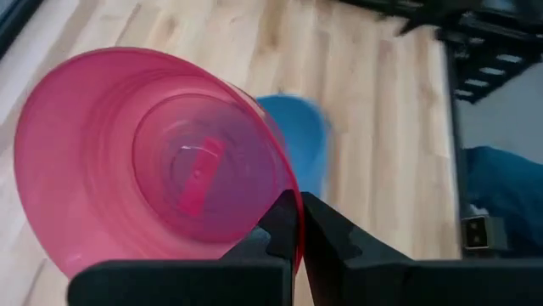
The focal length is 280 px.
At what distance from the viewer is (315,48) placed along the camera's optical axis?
0.505m

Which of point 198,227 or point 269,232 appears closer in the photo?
point 269,232

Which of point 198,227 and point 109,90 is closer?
point 109,90

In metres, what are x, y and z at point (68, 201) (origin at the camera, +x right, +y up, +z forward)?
(-0.103, -0.023, 0.136)

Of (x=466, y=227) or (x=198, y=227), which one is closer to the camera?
(x=198, y=227)

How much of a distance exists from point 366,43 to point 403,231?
352 mm

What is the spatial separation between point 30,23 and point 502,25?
0.896 metres

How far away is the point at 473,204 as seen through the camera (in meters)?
0.437

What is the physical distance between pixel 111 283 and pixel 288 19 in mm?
565

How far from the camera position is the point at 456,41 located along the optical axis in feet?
1.852

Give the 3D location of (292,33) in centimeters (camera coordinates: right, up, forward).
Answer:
(3.4, 22.8, 51.1)

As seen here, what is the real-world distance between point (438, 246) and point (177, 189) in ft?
1.312

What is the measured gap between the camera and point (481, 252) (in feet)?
1.212

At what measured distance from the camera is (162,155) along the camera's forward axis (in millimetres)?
148

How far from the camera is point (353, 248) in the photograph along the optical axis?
0.204 ft

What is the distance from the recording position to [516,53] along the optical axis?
59.2cm

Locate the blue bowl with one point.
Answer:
[302,149]

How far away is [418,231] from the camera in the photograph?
1.318 feet
